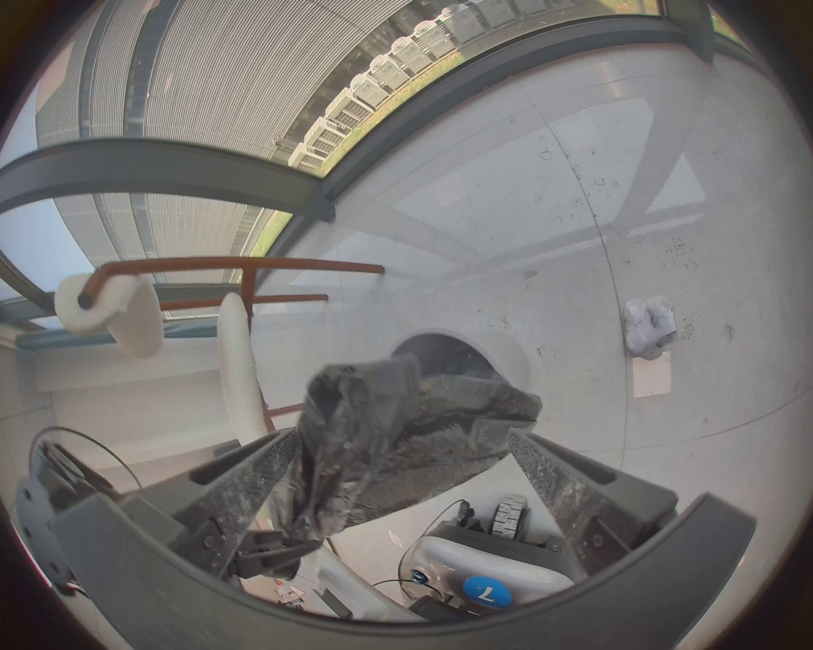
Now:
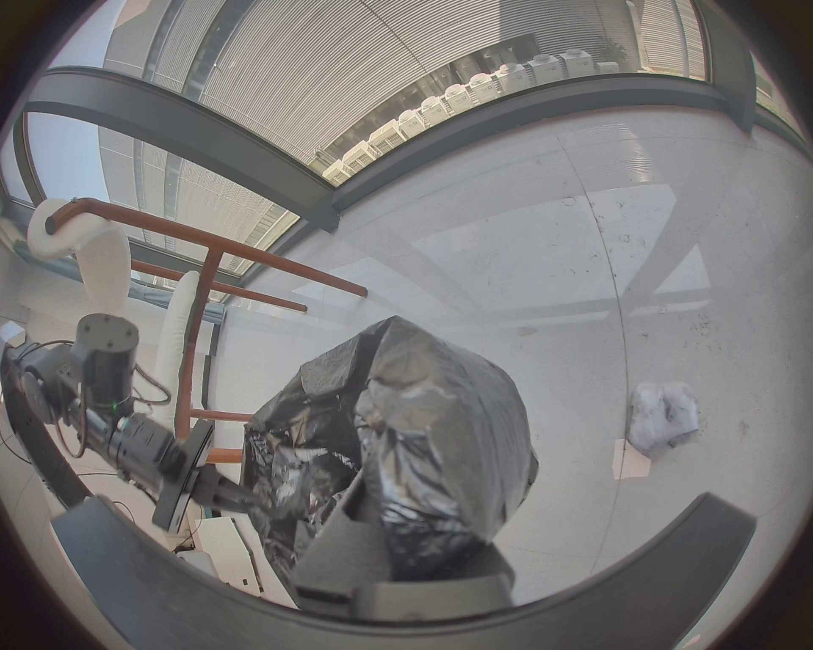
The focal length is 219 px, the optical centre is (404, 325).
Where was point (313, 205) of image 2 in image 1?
[304, 201]
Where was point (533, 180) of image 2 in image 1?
[511, 140]
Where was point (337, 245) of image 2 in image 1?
[340, 232]
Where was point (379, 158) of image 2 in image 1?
[355, 138]
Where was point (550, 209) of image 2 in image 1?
[531, 165]
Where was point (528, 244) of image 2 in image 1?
[518, 200]
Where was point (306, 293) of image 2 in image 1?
[323, 282]
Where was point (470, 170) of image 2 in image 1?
[451, 138]
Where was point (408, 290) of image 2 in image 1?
[421, 258]
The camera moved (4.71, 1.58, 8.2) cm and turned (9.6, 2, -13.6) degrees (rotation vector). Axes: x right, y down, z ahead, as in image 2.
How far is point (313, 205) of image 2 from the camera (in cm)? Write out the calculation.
Same point in image 1: (304, 201)
Lens distortion: too large to triangulate
Depth by eye ≈ 72.1 cm
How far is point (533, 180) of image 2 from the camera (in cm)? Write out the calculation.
Same point in image 1: (511, 140)
Lens distortion: too large to triangulate
Depth by eye ≈ 37.2 cm
